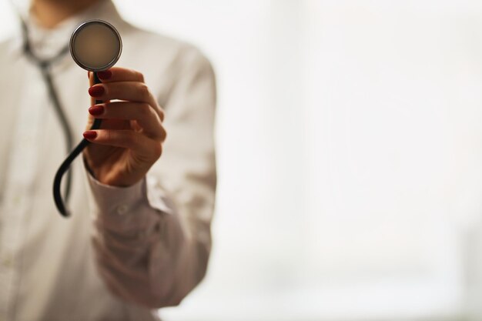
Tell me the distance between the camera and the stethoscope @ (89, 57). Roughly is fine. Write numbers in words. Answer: twenty-seven inches
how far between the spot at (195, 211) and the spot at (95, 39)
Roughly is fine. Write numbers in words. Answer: fourteen inches
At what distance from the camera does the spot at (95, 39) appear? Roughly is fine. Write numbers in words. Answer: twenty-seven inches
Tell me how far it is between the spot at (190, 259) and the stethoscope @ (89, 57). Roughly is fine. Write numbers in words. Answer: fourteen inches
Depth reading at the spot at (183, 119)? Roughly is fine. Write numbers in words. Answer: thirty-nine inches
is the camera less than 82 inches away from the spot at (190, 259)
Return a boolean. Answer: true
